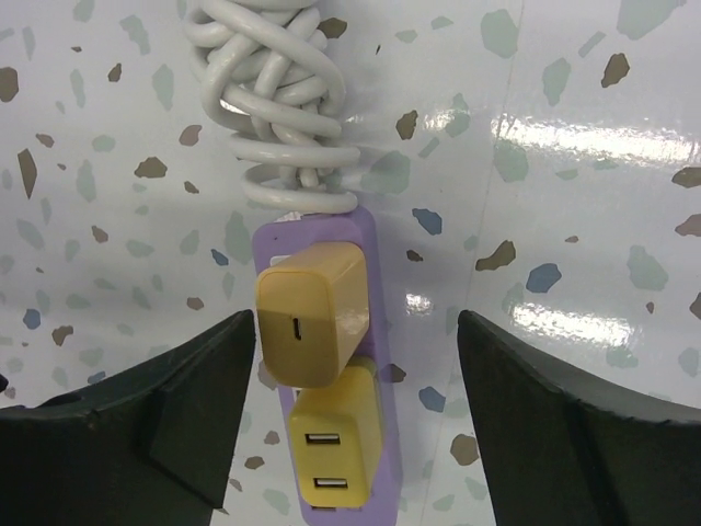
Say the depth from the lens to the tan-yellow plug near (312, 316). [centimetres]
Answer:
13.9 centimetres
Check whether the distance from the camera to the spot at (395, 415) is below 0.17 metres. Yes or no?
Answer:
no
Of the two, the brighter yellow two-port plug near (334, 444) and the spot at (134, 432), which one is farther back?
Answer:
the brighter yellow two-port plug near (334, 444)
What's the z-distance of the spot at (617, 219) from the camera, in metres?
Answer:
0.179 metres
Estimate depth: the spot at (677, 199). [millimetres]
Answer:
172 millimetres
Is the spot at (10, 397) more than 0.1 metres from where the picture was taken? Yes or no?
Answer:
yes
